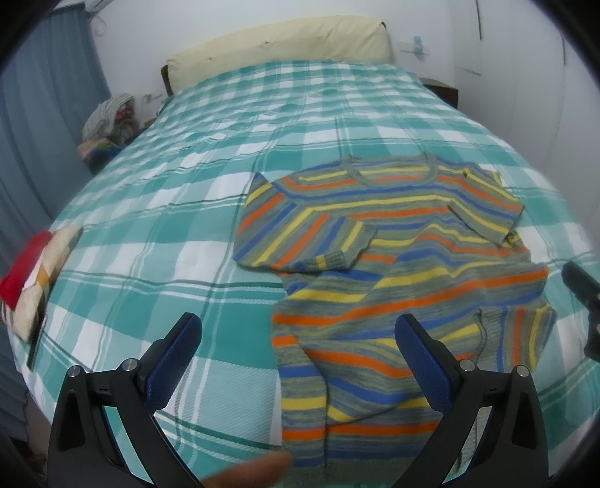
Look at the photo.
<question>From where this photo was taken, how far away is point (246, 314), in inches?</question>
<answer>approximately 9.5in</answer>
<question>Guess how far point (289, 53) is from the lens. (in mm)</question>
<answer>approximately 1102mm</answer>
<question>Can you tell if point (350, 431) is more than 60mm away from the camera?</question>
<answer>yes</answer>
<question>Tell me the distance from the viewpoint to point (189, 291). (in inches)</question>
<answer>approximately 10.7in</answer>
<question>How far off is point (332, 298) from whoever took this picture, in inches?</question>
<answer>approximately 9.1in</answer>
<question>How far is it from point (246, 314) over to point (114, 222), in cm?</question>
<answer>approximately 45.9cm</answer>
